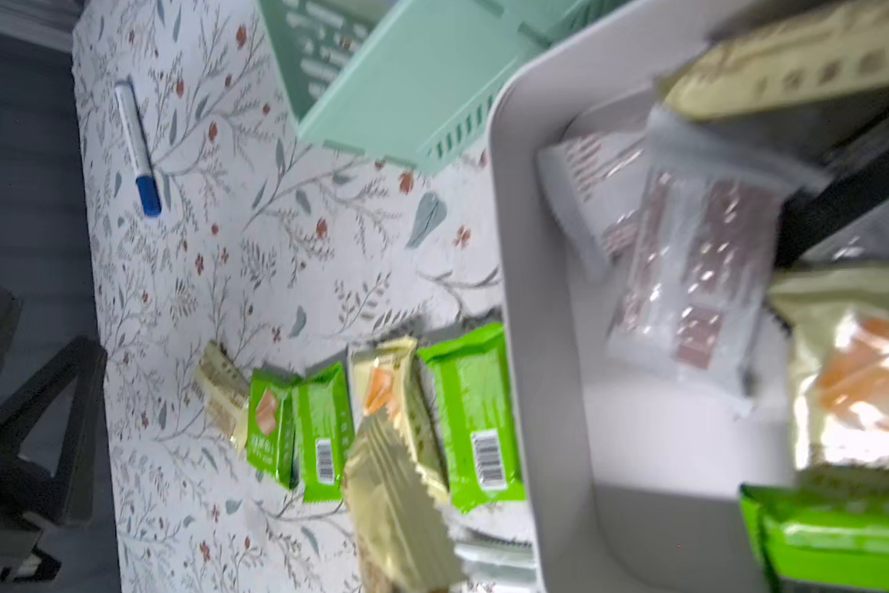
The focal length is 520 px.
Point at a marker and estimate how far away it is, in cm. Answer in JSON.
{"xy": [135, 141], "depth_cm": 52.9}
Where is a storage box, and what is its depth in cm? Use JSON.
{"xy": [637, 452], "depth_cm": 21.0}
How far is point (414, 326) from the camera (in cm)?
29.5
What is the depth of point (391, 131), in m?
0.232
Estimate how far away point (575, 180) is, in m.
0.200
